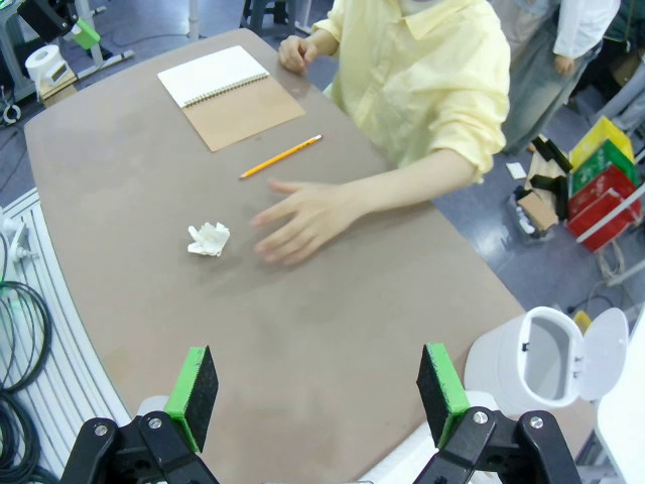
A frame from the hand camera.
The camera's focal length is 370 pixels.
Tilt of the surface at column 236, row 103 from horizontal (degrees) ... 0°
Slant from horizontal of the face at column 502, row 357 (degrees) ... 87°
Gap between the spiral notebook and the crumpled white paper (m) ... 0.173 metres
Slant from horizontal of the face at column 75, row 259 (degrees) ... 0°
